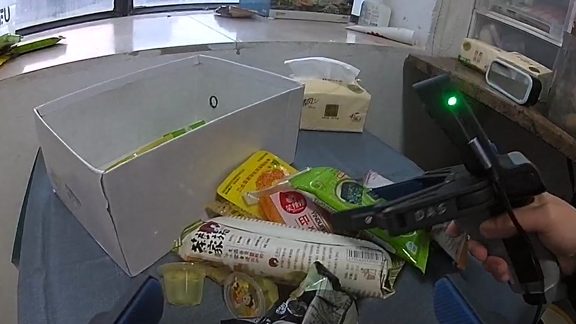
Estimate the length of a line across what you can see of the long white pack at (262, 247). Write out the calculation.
True size ≈ 16.8 cm
Edge pixels: (183, 231), (393, 274)
Size in pixels = √((393 − 183)² + (274 − 231)²) = 214 px
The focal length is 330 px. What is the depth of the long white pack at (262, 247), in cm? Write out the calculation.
Distance = focal length × true size ÷ size in pixels = 330 × 16.8 ÷ 214 = 25.9 cm
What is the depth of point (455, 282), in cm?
9.5
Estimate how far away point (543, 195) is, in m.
0.198
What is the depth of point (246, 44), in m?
0.566
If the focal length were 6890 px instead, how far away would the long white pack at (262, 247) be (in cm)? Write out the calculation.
Distance = focal length × true size ÷ size in pixels = 6890 × 16.8 ÷ 214 = 540.9 cm
